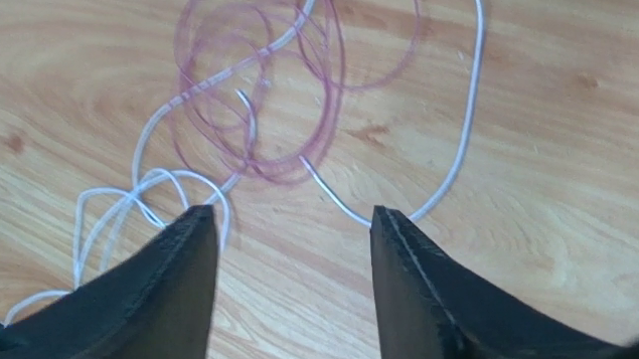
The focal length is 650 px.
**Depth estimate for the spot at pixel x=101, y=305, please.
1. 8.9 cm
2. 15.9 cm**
1.

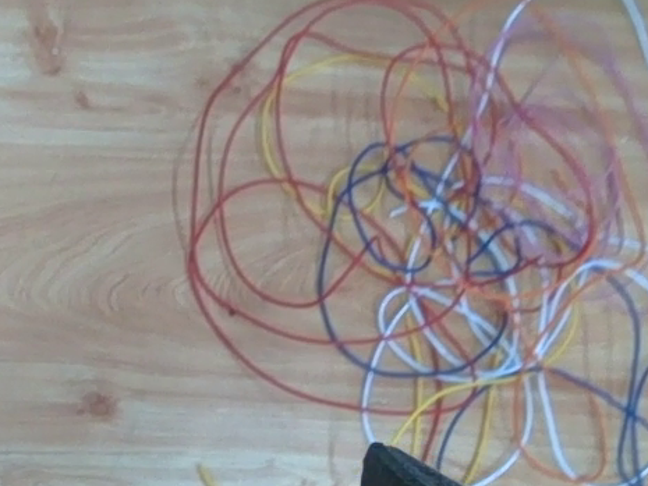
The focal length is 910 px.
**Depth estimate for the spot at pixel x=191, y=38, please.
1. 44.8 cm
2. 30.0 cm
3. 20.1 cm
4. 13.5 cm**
1.

